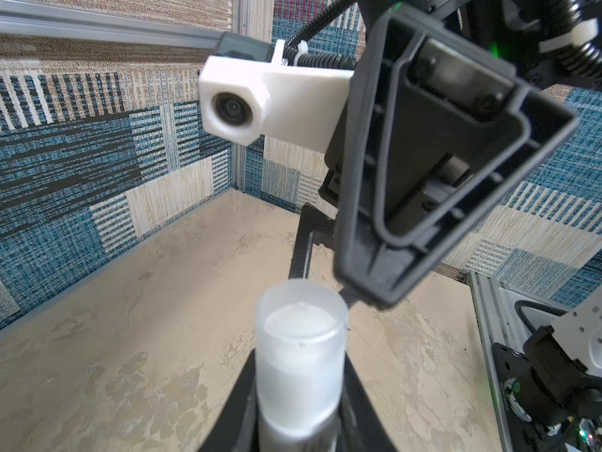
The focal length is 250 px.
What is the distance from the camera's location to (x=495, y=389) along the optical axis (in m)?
0.434

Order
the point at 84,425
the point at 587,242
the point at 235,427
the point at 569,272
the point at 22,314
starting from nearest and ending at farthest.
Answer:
1. the point at 235,427
2. the point at 84,425
3. the point at 22,314
4. the point at 587,242
5. the point at 569,272

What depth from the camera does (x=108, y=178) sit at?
479 mm

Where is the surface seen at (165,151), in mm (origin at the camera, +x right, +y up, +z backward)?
(-310, 159, -573)

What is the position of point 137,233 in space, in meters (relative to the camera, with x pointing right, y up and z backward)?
(-0.372, -0.015, -0.574)

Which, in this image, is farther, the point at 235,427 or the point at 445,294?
the point at 445,294

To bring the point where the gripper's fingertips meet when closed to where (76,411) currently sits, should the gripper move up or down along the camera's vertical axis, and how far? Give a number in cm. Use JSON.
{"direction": "down", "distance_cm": 16.9}

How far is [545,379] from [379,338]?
224 millimetres

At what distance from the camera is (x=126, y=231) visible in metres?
0.548

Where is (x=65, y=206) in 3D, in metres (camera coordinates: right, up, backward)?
(-0.401, 0.032, -0.427)

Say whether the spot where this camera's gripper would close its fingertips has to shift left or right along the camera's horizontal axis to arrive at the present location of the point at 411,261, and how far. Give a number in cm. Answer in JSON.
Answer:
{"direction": "right", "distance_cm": 2.8}

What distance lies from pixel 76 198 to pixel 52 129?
0.364ft

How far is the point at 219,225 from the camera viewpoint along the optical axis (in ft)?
2.122

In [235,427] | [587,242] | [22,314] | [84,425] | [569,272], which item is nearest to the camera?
[235,427]

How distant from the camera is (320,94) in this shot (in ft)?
0.399

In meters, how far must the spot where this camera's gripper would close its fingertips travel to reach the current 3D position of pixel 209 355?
0.364

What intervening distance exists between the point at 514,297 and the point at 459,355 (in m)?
0.272

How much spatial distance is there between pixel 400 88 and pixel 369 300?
0.063 meters

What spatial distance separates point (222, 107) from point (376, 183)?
4.08 inches

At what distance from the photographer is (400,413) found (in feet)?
1.258

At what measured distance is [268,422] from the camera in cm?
7.1

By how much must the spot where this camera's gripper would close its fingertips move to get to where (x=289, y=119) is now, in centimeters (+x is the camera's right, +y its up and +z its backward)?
(-0.5, 10.2, -3.9)

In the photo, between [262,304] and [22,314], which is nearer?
[262,304]

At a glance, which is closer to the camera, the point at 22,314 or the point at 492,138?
the point at 492,138

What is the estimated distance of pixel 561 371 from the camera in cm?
33.6

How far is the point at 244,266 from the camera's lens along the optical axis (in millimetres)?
555

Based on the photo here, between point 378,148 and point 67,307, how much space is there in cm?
55.5
